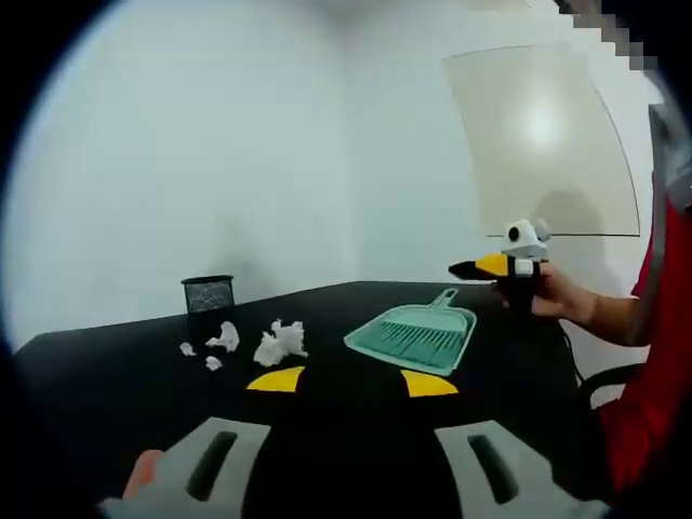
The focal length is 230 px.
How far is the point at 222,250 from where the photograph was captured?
550 millimetres

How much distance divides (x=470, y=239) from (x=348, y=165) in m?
0.584

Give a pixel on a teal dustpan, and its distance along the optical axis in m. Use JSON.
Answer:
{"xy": [416, 335], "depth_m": 0.286}

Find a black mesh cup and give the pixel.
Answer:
(208,293)

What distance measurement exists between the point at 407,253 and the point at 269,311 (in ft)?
1.733

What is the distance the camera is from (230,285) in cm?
33.3

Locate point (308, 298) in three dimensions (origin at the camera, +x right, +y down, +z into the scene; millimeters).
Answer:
(-121, 89, 615)

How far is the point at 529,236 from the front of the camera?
0.272 metres

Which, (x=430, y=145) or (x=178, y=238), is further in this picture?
(x=430, y=145)

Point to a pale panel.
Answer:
[541, 141]

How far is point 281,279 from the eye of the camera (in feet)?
2.298

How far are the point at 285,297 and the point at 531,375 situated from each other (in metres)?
0.610

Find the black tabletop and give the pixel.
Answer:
(108, 373)

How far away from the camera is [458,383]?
165mm

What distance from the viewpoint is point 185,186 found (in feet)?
1.483

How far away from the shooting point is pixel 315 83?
74.4 centimetres

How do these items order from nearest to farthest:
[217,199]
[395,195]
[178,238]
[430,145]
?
[178,238] → [217,199] → [430,145] → [395,195]

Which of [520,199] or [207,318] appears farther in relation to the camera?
[520,199]

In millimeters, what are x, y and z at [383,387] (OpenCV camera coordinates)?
(26, 102, 173)

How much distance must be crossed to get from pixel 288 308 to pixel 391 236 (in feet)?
1.630

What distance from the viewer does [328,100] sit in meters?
0.806
